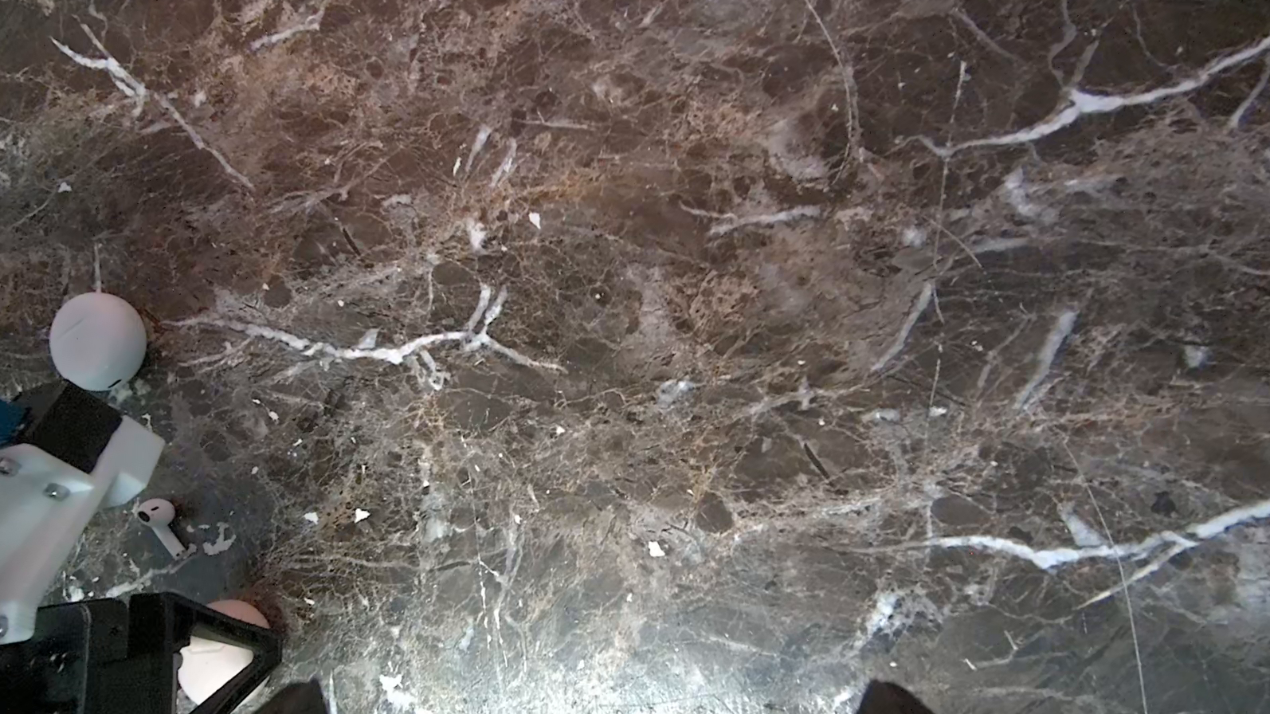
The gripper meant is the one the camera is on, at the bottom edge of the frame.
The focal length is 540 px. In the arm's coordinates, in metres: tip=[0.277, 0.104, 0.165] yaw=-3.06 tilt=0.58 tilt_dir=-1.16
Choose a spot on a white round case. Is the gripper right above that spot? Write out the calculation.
White round case: at (96, 343)
Spot straight below the gripper: (650, 551)
Offset right in the picture ≈ -0.289 m
Offset up in the picture ≈ 0.097 m
Picture right, in the arm's axes = (cos(yaw), sin(yaw)) = (cos(-3.06), sin(-3.06)) = (-0.997, -0.082)
Picture up, in the arm's axes = (-sin(yaw), cos(yaw)) = (0.082, -0.997)
Move = offset right · picture right + offset up · picture up = -0.289 · (-0.997, -0.082) + 0.097 · (0.082, -0.997) = (0.296, -0.073) m
Target = tip + move = (0.277, 0.104) + (0.296, -0.073) = (0.573, 0.031) m
Distance to move = √(0.296² + (-0.073)²) = 0.305 m
Lined up (within 0.02 m)? 0.305 ≥ 0.02, so no
